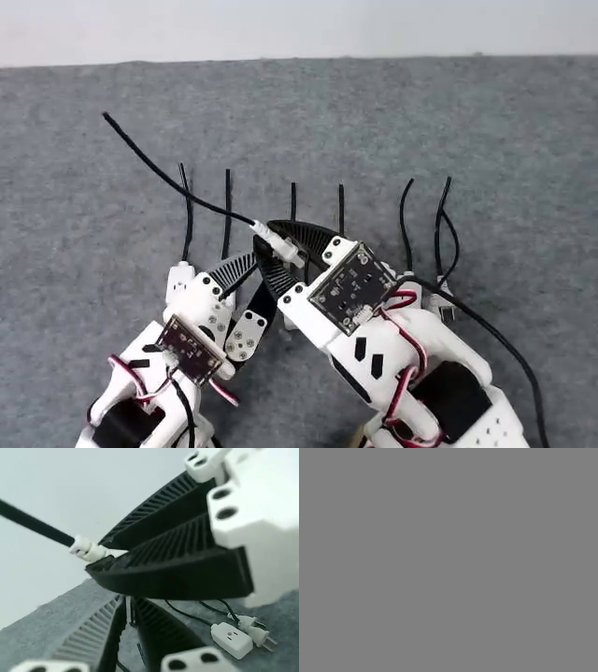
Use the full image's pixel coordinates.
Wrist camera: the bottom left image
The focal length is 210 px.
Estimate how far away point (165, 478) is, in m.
0.663
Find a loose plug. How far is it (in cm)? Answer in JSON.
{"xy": [259, 637], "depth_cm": 28.8}
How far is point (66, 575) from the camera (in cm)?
51.6
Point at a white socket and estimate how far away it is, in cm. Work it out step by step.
Location: (230, 639)
Endpoints: (223, 648), (237, 629)
Size in pixels = √((237 - 223)² + (648 - 629)²) = 24 px
True size ≈ 3.4 cm
Distance = focal length · true size / size in pixels = 210 · 3.4 / 24 = 29.8 cm
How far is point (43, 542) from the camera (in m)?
0.464
